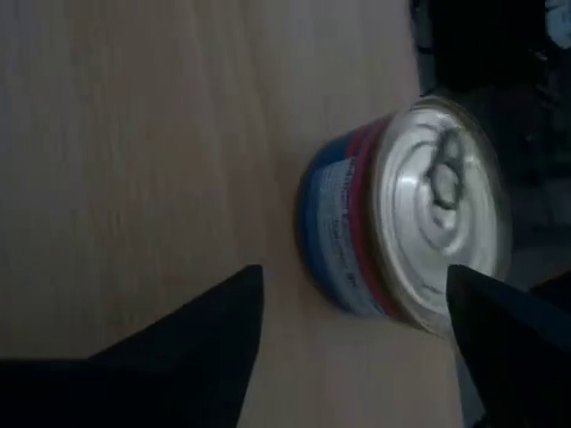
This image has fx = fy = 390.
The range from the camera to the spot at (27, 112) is 4.3 inches.
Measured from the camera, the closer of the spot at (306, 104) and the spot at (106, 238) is the spot at (106, 238).
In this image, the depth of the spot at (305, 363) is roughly 5.9 inches.
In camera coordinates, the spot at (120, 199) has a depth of 4.7 inches.
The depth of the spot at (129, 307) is 4.6 inches.
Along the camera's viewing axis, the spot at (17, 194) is 4.1 inches out.
